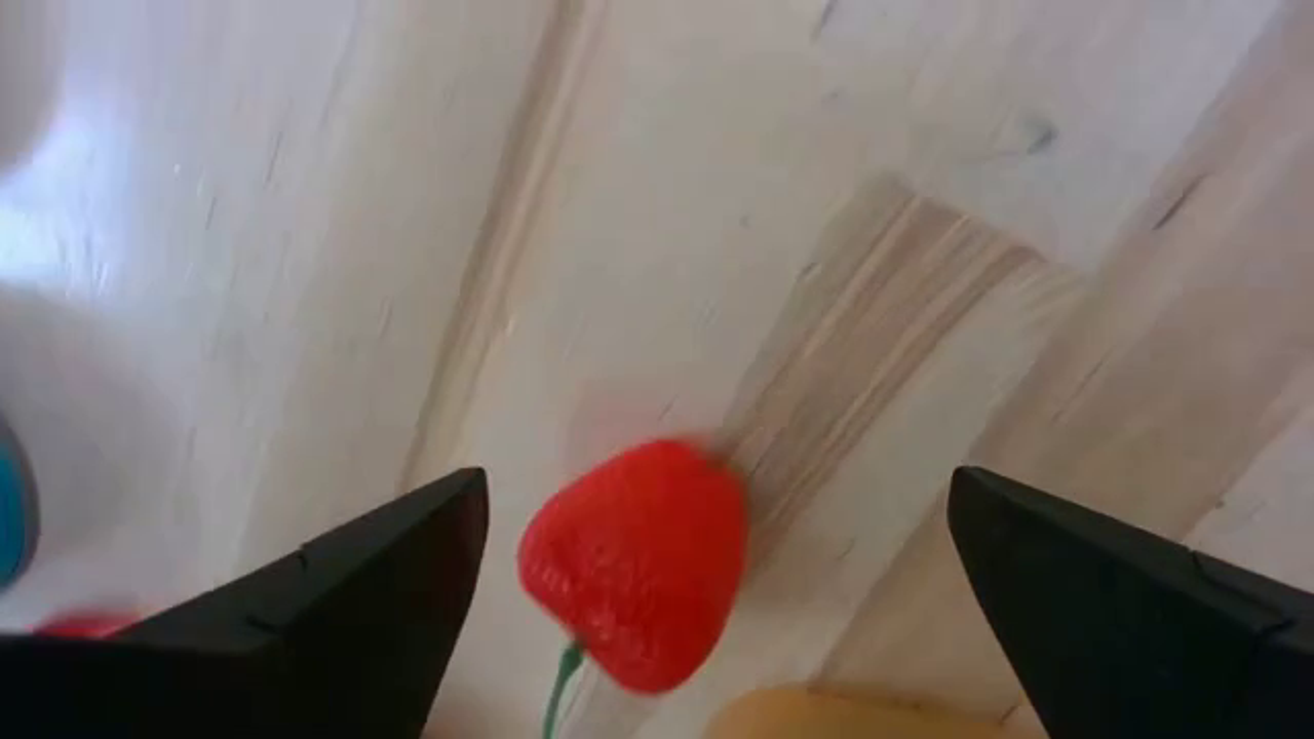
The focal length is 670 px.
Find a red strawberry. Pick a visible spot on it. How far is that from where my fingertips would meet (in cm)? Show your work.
Where the fingertips would meet: at (724, 492), depth ≈ 11.0 cm
Red strawberry: at (637, 536), depth ≈ 11.1 cm
Ahead = object depth - fingertip depth = 11.1 - 11.0 = 0.1 cm
Right of the fingertips ≈ -1.4 cm
Down from the fingertips ≈ 0.8 cm
Distance = √(ahead² + right² + down²) = √(0.1² + (-1.4)² + 0.8²) = 1.6 cm
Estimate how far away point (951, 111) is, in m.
0.107
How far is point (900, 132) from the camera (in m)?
0.109
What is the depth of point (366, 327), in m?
0.135
